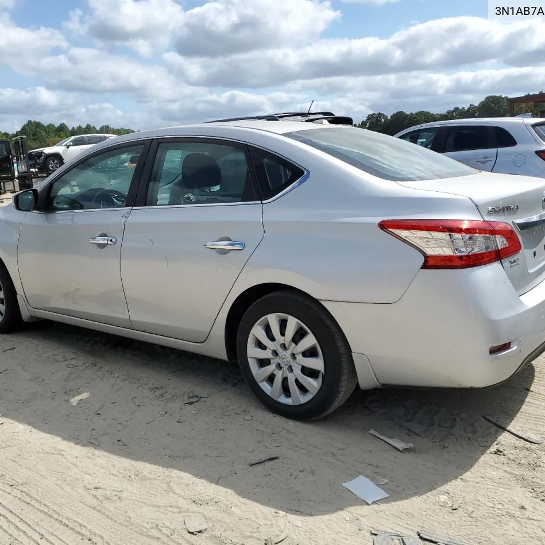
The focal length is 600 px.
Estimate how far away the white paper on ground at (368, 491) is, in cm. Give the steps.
Edge pixels: (343, 483), (387, 496)
True size ~ 22.5 cm
Size in pixels = sqrt((387 - 343)**2 + (496 - 483)**2) = 46 px
Distance = focal length * true size / size in pixels = 600 * 22.5 / 46 = 293.5 cm
